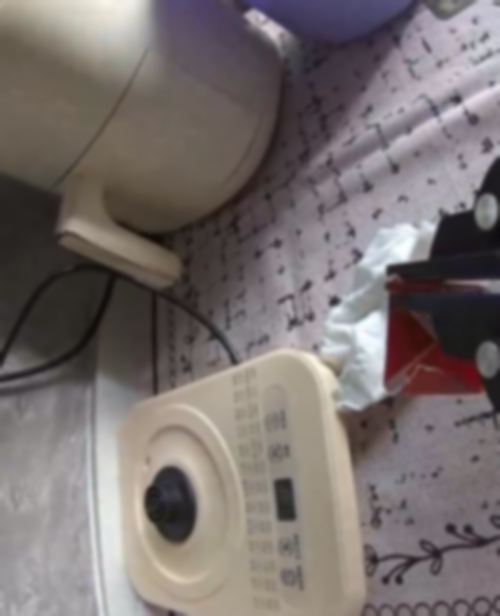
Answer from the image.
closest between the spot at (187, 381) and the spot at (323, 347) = the spot at (323, 347)
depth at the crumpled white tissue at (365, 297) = 23.3 centimetres
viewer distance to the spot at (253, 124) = 32.8 centimetres
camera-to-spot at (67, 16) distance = 22.6 centimetres
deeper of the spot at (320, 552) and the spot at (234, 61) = the spot at (234, 61)
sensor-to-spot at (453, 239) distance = 8.8 centimetres
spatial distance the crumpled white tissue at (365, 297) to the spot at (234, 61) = 21.9 centimetres
